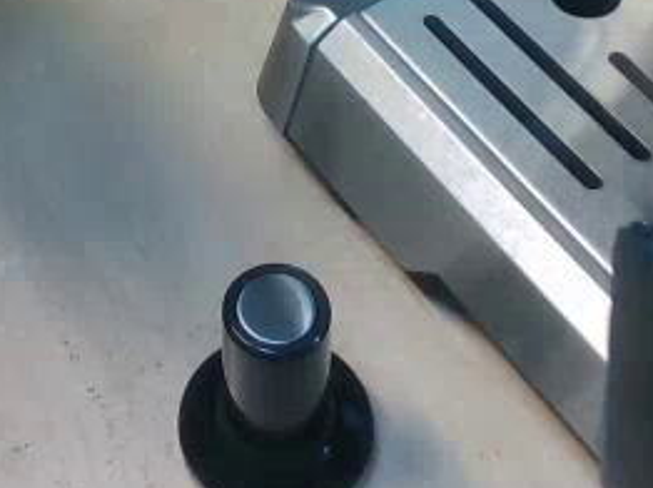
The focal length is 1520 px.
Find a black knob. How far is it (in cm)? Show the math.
Position in the image: (272, 424)
Edge pixels: (179, 437), (350, 368)
Size in pixels = sqrt((350 - 179)^2 + (437 - 368)^2) = 184 px
Real size ≈ 4.8 cm
Distance from the camera = focal length * real size / size in pixels = 1520 * 4.8 / 184 = 39.7 cm
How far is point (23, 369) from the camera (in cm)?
41.6
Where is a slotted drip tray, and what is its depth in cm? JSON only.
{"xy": [634, 51], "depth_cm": 40.0}
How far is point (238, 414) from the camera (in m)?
0.372
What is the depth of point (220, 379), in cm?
38.8
